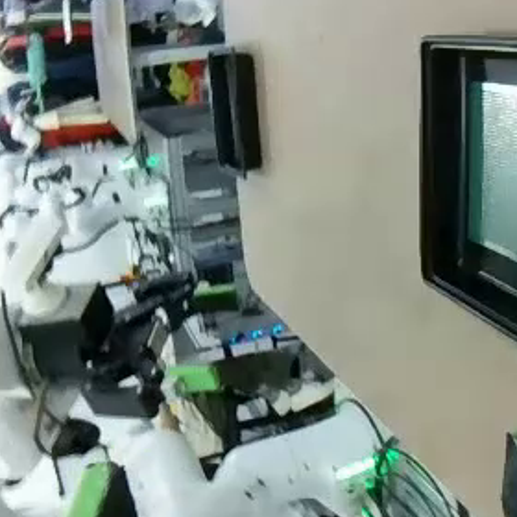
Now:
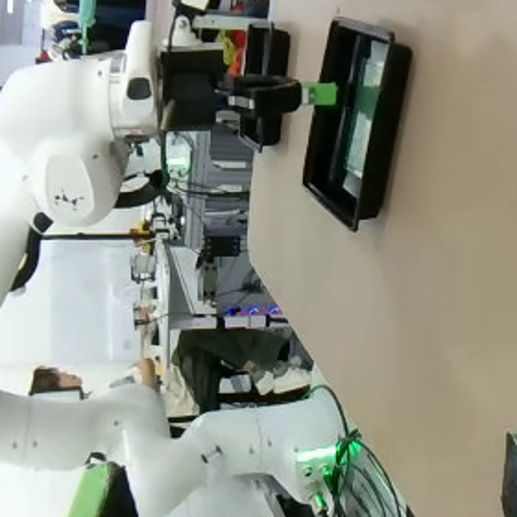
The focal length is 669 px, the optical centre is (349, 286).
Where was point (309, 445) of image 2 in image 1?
[346, 462]
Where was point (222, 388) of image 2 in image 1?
[240, 416]
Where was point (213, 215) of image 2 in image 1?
[199, 246]
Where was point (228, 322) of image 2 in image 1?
[235, 350]
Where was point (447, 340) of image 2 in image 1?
[479, 337]
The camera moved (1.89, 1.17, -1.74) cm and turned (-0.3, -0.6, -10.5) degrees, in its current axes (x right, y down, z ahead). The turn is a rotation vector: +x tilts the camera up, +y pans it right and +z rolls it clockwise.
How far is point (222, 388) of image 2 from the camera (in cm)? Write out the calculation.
Match in image 1: (240, 416)
Lens distortion: small
Corrected for the turn = (240, 416) rotated by (0.3, 0.6, 10.5) degrees = (226, 391)
Shift in x = 226 − 222 = 4 px, too small to triangulate
Depth ≈ 351.1 cm
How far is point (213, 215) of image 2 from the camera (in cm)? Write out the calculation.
Match in image 1: (199, 246)
Lens distortion: small
Corrected for the turn = (199, 246) rotated by (0.3, 0.6, 10.5) degrees = (216, 217)
Shift in x = 216 − 213 = 3 px, too small to triangulate
Depth ≈ 275.7 cm
